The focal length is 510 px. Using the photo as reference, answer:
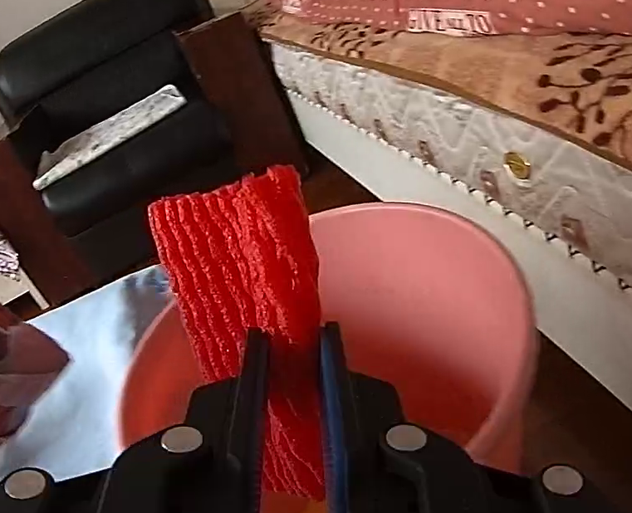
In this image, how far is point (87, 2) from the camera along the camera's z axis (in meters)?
1.60

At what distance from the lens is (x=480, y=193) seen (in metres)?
0.68

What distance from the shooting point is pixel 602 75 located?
15.63 inches

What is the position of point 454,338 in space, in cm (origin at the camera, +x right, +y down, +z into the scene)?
(9.6, 5.8, 34.5)

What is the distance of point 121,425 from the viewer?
9.80 inches

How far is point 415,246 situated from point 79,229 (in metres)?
1.25

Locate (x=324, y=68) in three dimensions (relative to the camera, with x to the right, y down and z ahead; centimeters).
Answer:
(2.0, -39.4, 102.8)

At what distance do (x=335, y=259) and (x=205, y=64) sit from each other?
1102 millimetres

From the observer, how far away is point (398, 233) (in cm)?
32.6

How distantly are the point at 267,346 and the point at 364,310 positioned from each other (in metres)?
0.26

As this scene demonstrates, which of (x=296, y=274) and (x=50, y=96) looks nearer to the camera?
(x=296, y=274)

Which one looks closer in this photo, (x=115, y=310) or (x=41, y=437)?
(x=41, y=437)

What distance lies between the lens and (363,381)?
0.335ft

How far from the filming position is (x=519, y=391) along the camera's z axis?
0.608 feet

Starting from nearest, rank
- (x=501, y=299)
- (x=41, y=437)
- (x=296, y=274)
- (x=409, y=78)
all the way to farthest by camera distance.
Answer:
(x=296, y=274) < (x=501, y=299) < (x=41, y=437) < (x=409, y=78)

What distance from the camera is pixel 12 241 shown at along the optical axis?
4.293 feet

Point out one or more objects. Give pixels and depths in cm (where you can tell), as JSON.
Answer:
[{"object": "red foam net sleeve", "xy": [243, 277]}, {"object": "open pink bin", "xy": [422, 294], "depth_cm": 34.2}]

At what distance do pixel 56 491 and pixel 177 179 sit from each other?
54.14 inches
